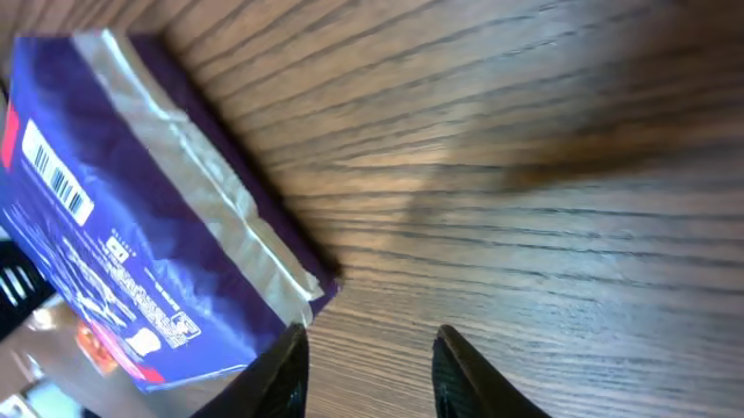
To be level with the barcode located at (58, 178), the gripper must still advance 6 centimeters.
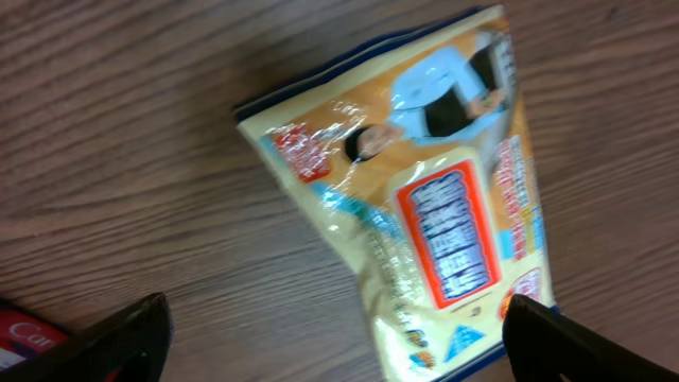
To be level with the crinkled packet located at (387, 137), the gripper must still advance 8 centimeters.
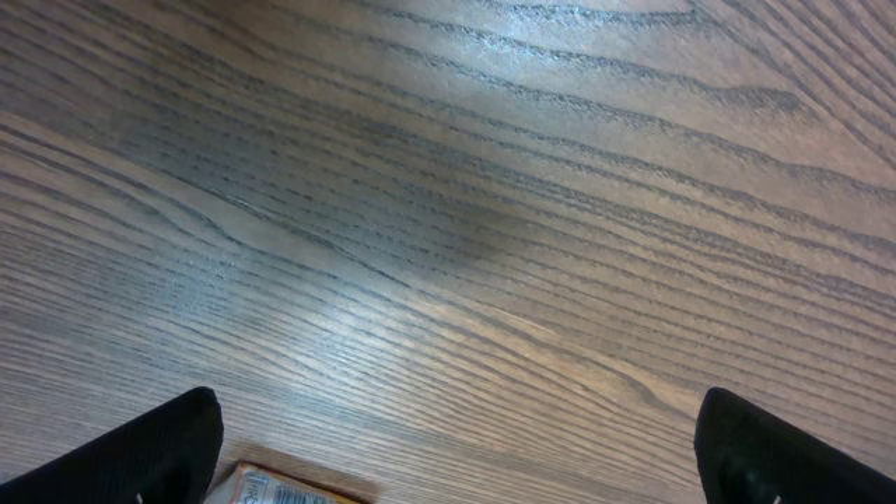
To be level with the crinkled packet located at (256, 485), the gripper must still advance 7 centimeters.
